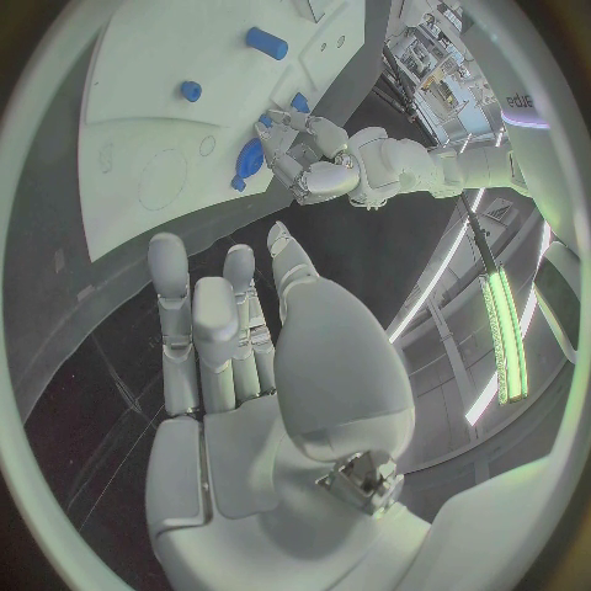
I want the one farther from the camera, the spot at (x=180, y=188) or the spot at (x=192, y=240).

spot at (x=192, y=240)

Is the spot at (x=389, y=308) farther from the camera than the spot at (x=358, y=117)?

Yep

What's the camera depth reading for the spot at (x=363, y=221), in centimetres? Just the number.

83.6

What's the spatial distance between the spot at (x=192, y=240) and the spot at (x=310, y=211), in centimetres? Just the number.

73.4

Depth of the spot at (x=150, y=228) from the viewer, in centimetres? Just the number.

15.8

Please report the distance between the lens and the spot at (x=310, y=211). [centimetres] Just the number.

87.9

How far does the spot at (x=389, y=308) sit from the spot at (x=358, y=117), in centimetres? Just the number.

93.0

